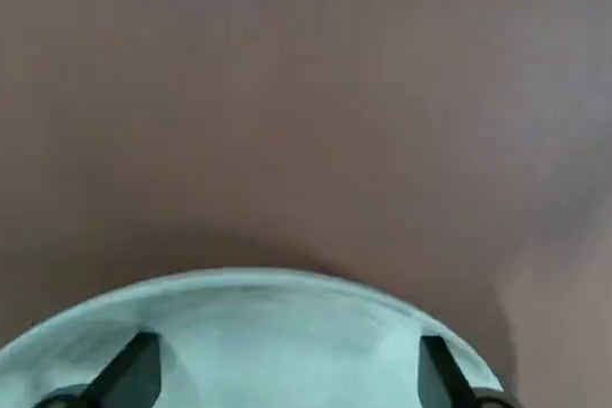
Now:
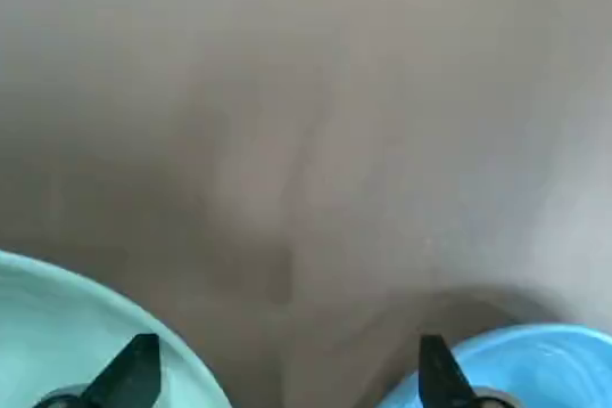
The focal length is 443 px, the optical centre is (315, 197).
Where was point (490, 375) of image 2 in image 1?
out of view
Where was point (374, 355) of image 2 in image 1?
out of view
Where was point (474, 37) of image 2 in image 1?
out of view
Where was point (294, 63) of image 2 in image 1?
out of view
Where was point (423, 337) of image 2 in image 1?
on the gripper
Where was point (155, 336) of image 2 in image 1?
on the gripper
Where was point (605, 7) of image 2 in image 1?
out of view
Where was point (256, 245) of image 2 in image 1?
out of view
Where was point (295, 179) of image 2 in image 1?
out of view
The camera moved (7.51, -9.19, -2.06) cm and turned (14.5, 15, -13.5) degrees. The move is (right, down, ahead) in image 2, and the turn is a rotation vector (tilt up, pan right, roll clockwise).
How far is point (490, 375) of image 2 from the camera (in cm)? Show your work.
Same point in image 1: out of view, so can't triangulate
Depth ~ 19.8 cm
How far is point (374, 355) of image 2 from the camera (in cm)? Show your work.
Same point in image 1: out of view, so can't triangulate
Depth ~ 18.7 cm
